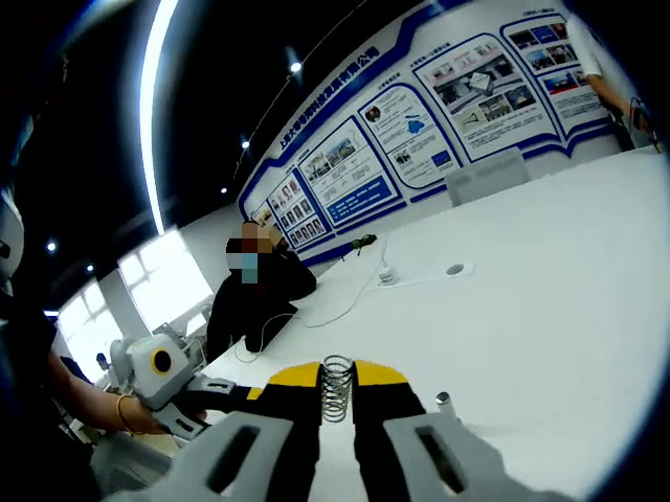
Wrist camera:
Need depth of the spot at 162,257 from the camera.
approximately 354.9 cm
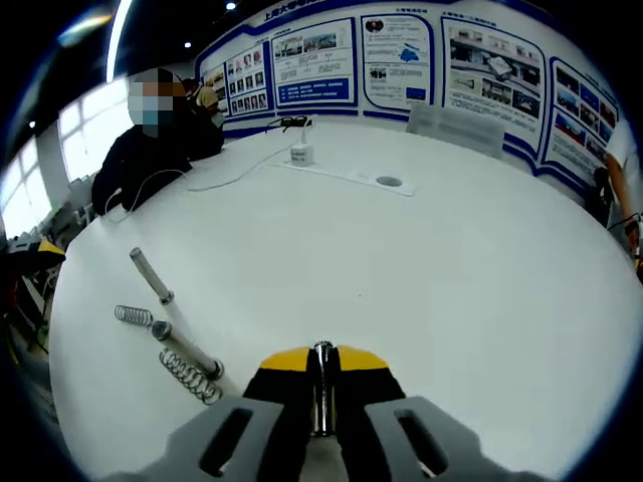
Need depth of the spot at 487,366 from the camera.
approximately 9.5 cm
